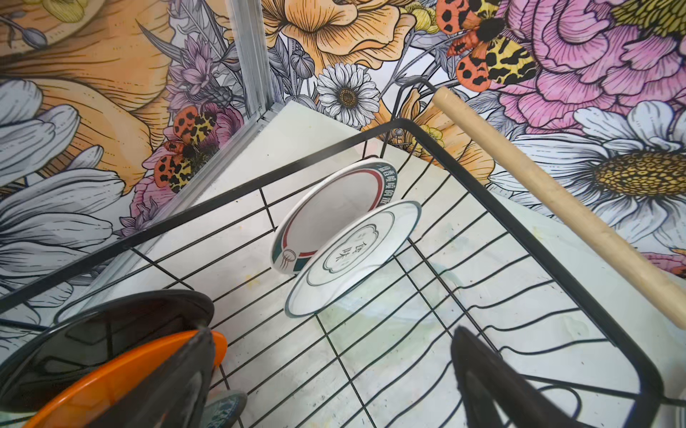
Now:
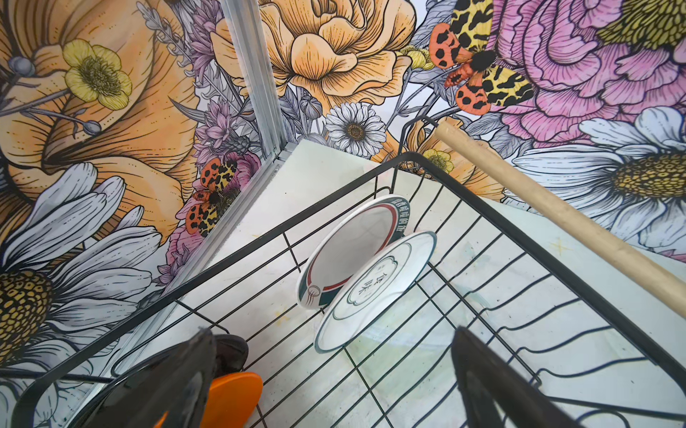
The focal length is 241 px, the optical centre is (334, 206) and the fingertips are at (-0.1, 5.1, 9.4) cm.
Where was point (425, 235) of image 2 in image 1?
[410, 205]
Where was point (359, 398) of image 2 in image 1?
[327, 364]
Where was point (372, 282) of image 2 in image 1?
[351, 250]
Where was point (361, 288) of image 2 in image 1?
[339, 255]
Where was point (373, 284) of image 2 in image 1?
[351, 253]
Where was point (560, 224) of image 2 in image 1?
[548, 203]
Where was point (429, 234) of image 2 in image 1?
[414, 204]
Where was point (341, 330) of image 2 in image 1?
[314, 296]
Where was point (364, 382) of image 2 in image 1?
[333, 349]
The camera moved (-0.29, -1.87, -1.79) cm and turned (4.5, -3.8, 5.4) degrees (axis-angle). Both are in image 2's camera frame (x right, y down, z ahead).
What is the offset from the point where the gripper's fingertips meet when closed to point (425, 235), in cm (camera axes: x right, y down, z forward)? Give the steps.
Match in image 1: (410, 205)
Lens distortion: small, but non-square pixels can throw off triangulation
Depth by eye ≈ 26.7 cm
Right of the camera ≈ 10.1 cm
Down from the camera ≈ 3.0 cm
Offset = (right, down, depth) − fingertips = (10.1, 3.0, 26.7) − (-0.1, 5.1, 9.4) = (10.2, -2.1, 17.3) cm
Between the fingers? no
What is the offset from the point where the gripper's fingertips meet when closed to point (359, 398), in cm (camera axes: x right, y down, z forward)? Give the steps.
Match in image 1: (327, 364)
Lens distortion: small
Without the rotation = (327, 364) rotated by (-4.5, 3.8, -5.4) degrees = (360, 392)
Shift in y = 392 − 398 = -6 px, too small to triangulate
Depth by eye ≈ 29.5 cm
Right of the camera ≈ 3.2 cm
Down from the camera ≈ 22.1 cm
Offset = (right, down, depth) − fingertips = (3.2, 22.1, 29.5) − (-0.1, 5.1, 9.4) = (3.3, 17.0, 20.1) cm
Between the fingers? no
